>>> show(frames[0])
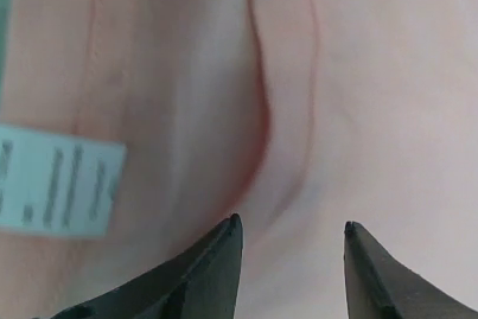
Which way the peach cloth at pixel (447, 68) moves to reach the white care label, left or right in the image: left.
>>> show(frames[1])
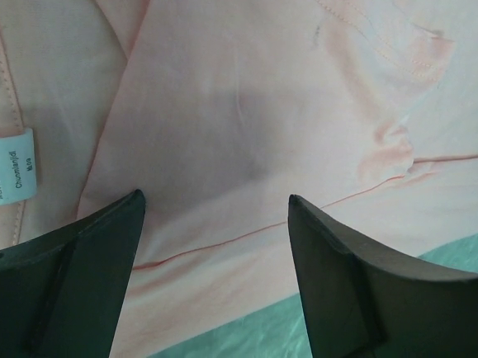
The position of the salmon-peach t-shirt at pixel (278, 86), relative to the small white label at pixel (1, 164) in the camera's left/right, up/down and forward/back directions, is 11 cm right, 4 cm up and 4 cm forward.
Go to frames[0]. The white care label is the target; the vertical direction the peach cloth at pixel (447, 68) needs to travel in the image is down.
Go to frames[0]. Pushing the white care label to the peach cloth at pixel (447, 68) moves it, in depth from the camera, farther
